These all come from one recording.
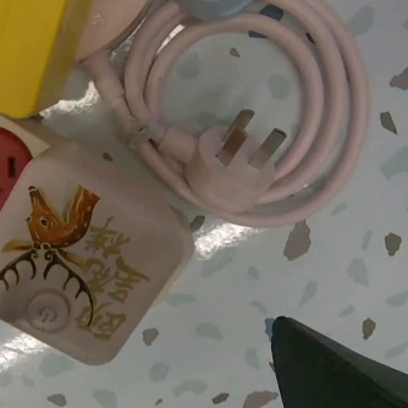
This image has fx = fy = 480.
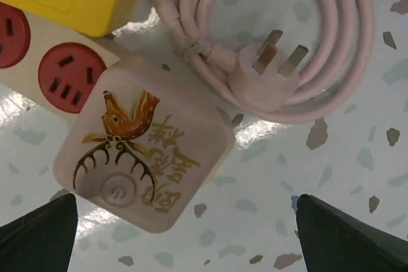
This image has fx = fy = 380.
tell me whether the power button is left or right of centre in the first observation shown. Left
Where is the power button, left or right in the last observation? Left
